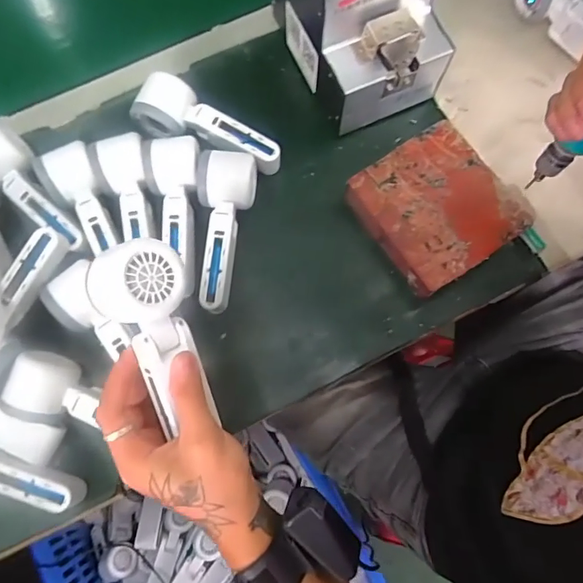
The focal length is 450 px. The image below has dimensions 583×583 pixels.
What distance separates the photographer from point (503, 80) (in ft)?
1.706

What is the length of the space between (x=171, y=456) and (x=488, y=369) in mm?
404

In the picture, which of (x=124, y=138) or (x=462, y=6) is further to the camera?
(x=462, y=6)

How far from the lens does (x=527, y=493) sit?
317 mm

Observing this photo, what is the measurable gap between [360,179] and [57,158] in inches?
12.13

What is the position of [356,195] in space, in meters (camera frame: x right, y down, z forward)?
(0.067, -0.098, 0.460)

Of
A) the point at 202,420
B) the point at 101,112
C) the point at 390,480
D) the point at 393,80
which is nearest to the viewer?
the point at 202,420

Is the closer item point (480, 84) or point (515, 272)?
point (515, 272)

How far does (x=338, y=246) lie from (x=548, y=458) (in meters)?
0.277

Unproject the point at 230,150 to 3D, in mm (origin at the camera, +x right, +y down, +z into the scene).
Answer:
(-65, -150, 480)

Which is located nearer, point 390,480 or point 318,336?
point 318,336

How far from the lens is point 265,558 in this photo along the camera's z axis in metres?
0.319

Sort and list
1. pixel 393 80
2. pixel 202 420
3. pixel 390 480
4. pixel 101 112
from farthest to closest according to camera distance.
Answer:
pixel 390 480
pixel 101 112
pixel 393 80
pixel 202 420

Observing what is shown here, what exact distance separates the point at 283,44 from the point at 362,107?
0.142m

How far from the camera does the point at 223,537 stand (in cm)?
31.8

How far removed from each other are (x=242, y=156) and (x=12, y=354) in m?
0.289

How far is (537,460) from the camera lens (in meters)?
0.329

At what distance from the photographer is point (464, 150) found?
1.515 feet

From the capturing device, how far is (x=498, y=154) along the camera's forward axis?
1.655ft

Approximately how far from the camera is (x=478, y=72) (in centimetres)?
52.4

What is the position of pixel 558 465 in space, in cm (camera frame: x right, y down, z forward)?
(18.1, 11.8, 30.6)

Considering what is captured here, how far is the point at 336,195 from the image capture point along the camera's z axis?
1.654 ft

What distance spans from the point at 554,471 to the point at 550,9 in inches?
19.87
